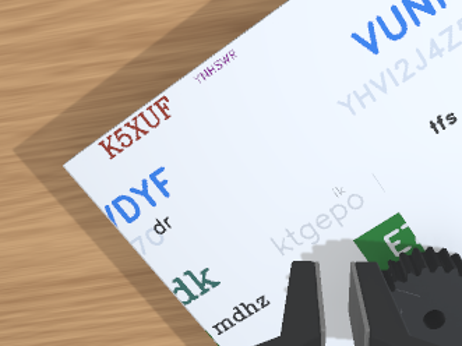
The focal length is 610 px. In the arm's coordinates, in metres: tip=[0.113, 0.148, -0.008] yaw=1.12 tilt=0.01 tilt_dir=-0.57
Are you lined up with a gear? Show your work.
Gear: at (443, 292)
Where the gripper would land: (318, 174)
Gap right in the picture ≈ 0.042 m
Gap up in the picture ≈ -0.035 m
Picture right, in the arm's axes = (cos(yaw), sin(yaw)) = (cos(1.12), sin(1.12)) = (0.436, 0.900)
Picture up, in the arm's axes = (-sin(yaw), cos(yaw)) = (-0.900, 0.436)
Move = gap right · picture right + gap up · picture up = 0.042 · (0.436, 0.900) + (-0.035) · (-0.900, 0.436) = (0.050, 0.023) m
New position = tip + move = (0.113, 0.148) + (0.050, 0.023) = (0.163, 0.171) m
Length of the move = √(0.050² + 0.023²) = 0.055 m
Lined up (within 0.02 m)? 0.055 ≥ 0.02, so no
